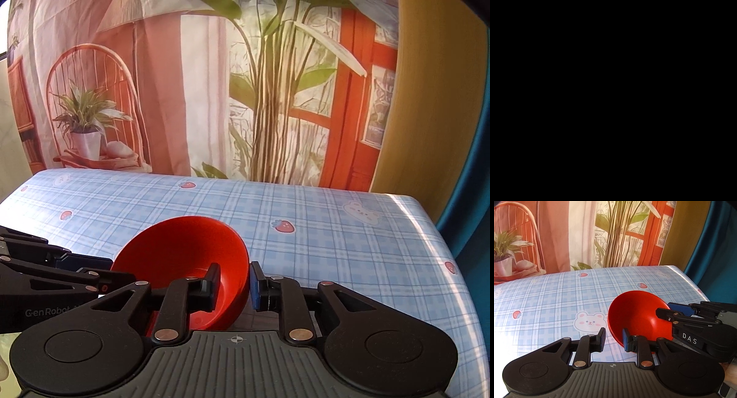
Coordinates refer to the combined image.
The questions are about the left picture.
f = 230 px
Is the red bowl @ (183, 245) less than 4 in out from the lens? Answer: no
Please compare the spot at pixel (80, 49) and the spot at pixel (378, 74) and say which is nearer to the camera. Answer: the spot at pixel (378, 74)
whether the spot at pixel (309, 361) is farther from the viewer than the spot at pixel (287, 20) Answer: no
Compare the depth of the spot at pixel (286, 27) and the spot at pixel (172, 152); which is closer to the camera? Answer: the spot at pixel (286, 27)
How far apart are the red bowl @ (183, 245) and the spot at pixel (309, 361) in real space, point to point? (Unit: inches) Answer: around 5.5 in
